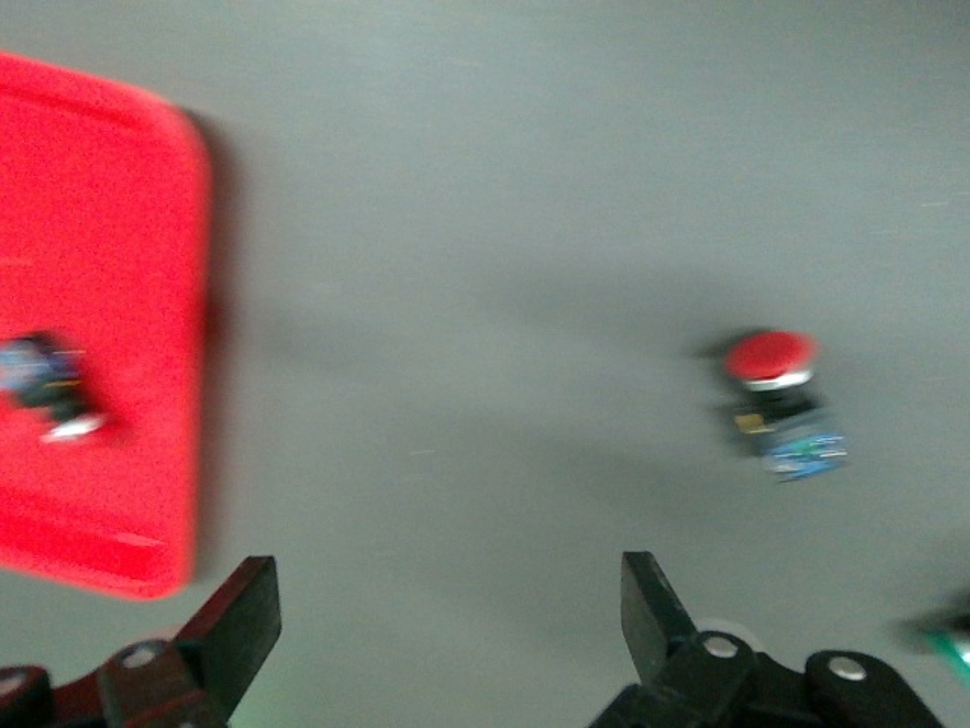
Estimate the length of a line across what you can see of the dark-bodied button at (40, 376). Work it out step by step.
Physical size ≈ 6.5 cm
Opposite edges: (24, 336), (65, 437)
Size in the image = √((65 - 24)² + (437 - 336)²) = 109 px
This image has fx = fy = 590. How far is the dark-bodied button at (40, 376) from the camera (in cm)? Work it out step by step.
Distance = focal length · physical size / size in the image = 590 · 6.5 / 109 = 35.2 cm
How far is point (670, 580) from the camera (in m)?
0.388
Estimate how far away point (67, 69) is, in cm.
30.6
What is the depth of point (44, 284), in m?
0.353
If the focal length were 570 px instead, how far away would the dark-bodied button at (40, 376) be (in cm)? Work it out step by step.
Distance = focal length · physical size / size in the image = 570 · 6.5 / 109 = 34.0 cm
